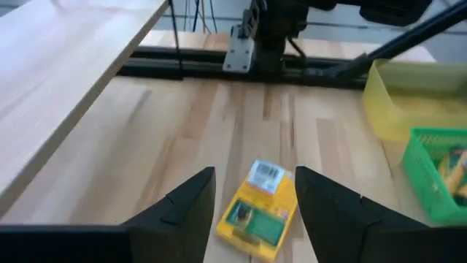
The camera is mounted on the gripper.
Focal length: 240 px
Input: In the wrist cam view, is the crayon box seen at 257,214 up or down from where the gripper points, and by how much?
Output: Down by 12.4 centimeters
Input: Tool tip moves 20 centimeters along its heading. Still short of the crayon box seen at 257,214 afterwards? True or false?
Output: False
